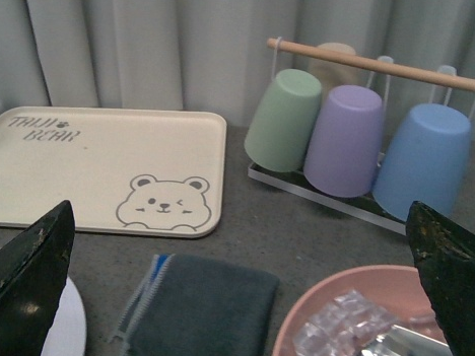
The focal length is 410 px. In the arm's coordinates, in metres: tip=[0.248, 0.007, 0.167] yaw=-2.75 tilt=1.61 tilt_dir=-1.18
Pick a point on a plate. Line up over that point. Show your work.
Plate: at (67, 336)
Where the gripper would land: below the picture
Gap right in the picture ≈ -0.130 m
Gap up in the picture ≈ 0.140 m
Picture right, in the arm's axes = (cos(yaw), sin(yaw)) = (cos(-2.75), sin(-2.75)) = (-0.924, -0.382)
Picture up, in the arm's axes = (-sin(yaw), cos(yaw)) = (0.382, -0.924)
Move = gap right × picture right + gap up × picture up = -0.130 × (-0.924, -0.382) + 0.140 × (0.382, -0.924) = (0.174, -0.080) m
Target = tip + move = (0.248, 0.007) + (0.174, -0.080) = (0.422, -0.073) m
Length of the move = √(0.174² + (-0.080)²) = 0.192 m
Lined up to begin with (within 0.02 m)? 0.192 ≥ 0.02, so no
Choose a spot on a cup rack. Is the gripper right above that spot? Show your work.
Cup rack: at (362, 207)
Where the gripper would land: below the picture
Gap right in the picture ≈ 0.178 m
Gap up in the picture ≈ 0.301 m
Picture right, in the arm's axes = (cos(yaw), sin(yaw)) = (cos(-2.75), sin(-2.75)) = (-0.924, -0.382)
Picture up, in the arm's axes = (-sin(yaw), cos(yaw)) = (0.382, -0.924)
Move = gap right × picture right + gap up × picture up = 0.178 × (-0.924, -0.382) + 0.301 × (0.382, -0.924) = (-0.049, -0.346) m
Target = tip + move = (0.248, 0.007) + (-0.049, -0.346) = (0.199, -0.339) m
Length of the move = √((-0.049)² + (-0.346)²) = 0.349 m
Lined up (within 0.02 m)? 0.349 ≥ 0.02, so no
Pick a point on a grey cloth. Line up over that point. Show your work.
Grey cloth: at (197, 307)
Where the gripper would land: below the picture
Gap right in the picture ≈ -0.018 m
Gap up in the picture ≈ 0.168 m
Picture right, in the arm's axes = (cos(yaw), sin(yaw)) = (cos(-2.75), sin(-2.75)) = (-0.924, -0.382)
Picture up, in the arm's axes = (-sin(yaw), cos(yaw)) = (0.382, -0.924)
Move = gap right × picture right + gap up × picture up = -0.018 × (-0.924, -0.382) + 0.168 × (0.382, -0.924) = (0.081, -0.148) m
Target = tip + move = (0.248, 0.007) + (0.081, -0.148) = (0.329, -0.141) m
Length of the move = √(0.081² + (-0.148)²) = 0.169 m
Lined up to begin with (within 0.02 m)? 0.169 ≥ 0.02, so no
